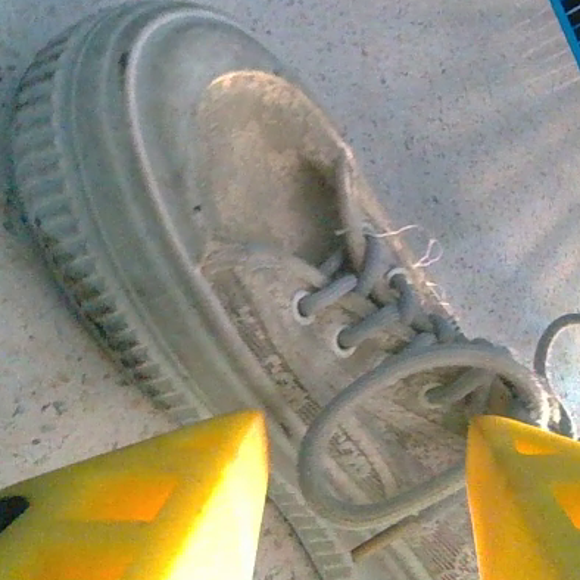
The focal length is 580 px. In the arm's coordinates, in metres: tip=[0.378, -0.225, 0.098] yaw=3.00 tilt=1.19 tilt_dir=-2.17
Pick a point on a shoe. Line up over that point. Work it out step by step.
Shoe: pixel (214, 233)
Spot straight below the gripper: (119, 482)
Error right in the picture ≈ -0.011 m (measured in the arm's xy plane; from this camera angle, the point appears right of the landing spot)
Error up in the picture ≈ 0.050 m
Picture right, in the arm's axes = (cos(yaw), sin(yaw)) = (cos(3.00), sin(3.00)) = (-0.990, 0.141)
Picture up, in the arm's axes = (-sin(yaw), cos(yaw)) = (-0.141, -0.990)
Move = error right · picture right + error up · picture up = -0.011 · (-0.990, 0.141) + 0.050 · (-0.141, -0.990) = (0.004, -0.051) m
New position = tip + move = (0.378, -0.225) + (0.004, -0.051) = (0.382, -0.276) m
Distance to move = √(0.004² + (-0.051)²) = 0.051 m
Already lined up (within 0.02 m)? 0.051 ≥ 0.02, so no
